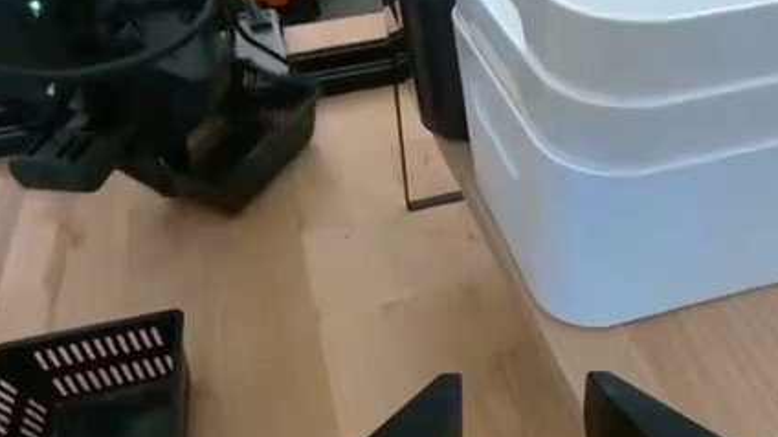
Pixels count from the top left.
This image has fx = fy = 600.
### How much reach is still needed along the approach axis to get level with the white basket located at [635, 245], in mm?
~90 mm

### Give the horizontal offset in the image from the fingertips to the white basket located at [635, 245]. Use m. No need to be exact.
Right by 0.04 m

